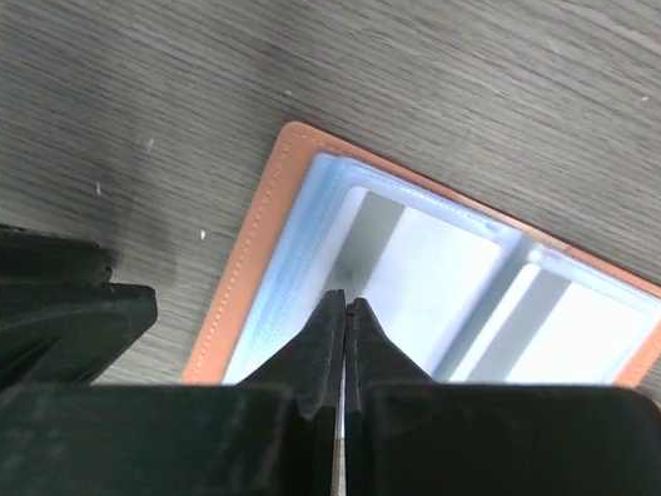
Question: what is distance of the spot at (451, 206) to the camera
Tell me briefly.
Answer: 15.5 cm, roughly.

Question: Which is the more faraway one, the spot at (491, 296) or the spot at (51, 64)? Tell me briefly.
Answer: The spot at (491, 296), by depth.

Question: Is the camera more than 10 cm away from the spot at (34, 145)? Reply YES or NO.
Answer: YES

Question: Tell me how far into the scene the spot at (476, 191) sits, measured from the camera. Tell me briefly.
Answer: Somewhere near 15.7 cm.

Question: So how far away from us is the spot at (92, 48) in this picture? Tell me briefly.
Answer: About 14.0 cm from the camera.

